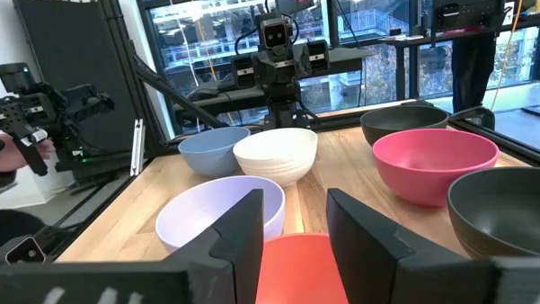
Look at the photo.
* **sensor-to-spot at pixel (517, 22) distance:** 213.8cm
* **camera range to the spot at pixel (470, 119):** 61.7cm
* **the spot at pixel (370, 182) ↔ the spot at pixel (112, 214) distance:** 45.6cm
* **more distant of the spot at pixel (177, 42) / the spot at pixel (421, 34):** The spot at pixel (177, 42)
